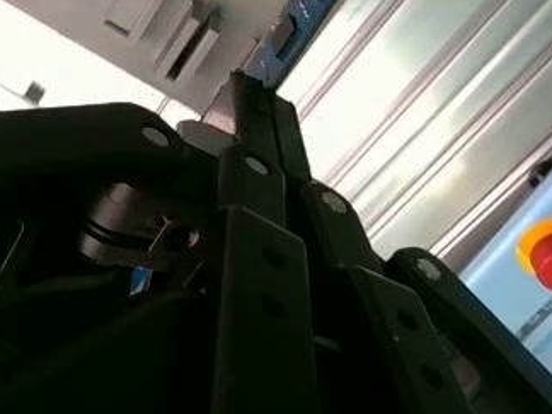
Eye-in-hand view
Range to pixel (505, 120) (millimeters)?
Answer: 358
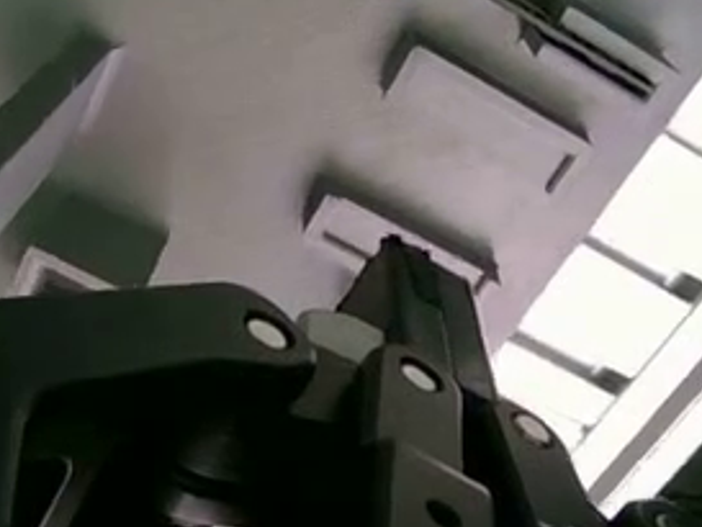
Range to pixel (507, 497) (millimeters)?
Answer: 111
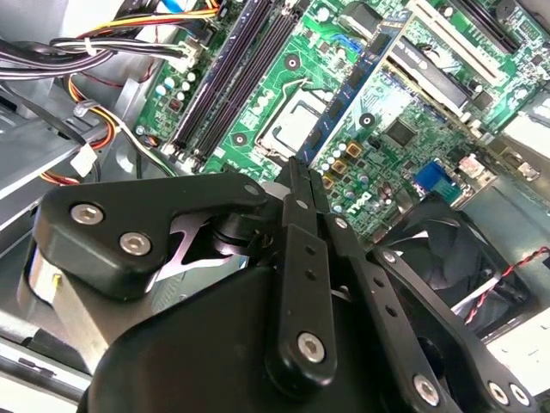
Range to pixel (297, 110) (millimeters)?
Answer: 269
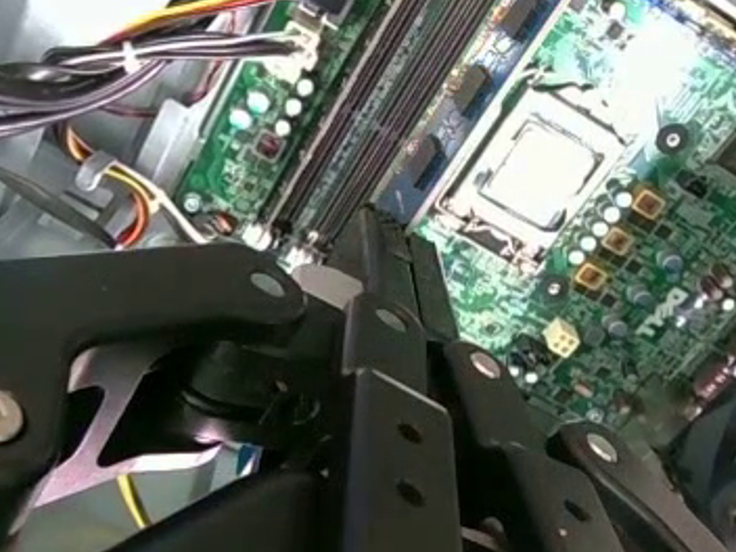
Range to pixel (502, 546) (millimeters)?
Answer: 93
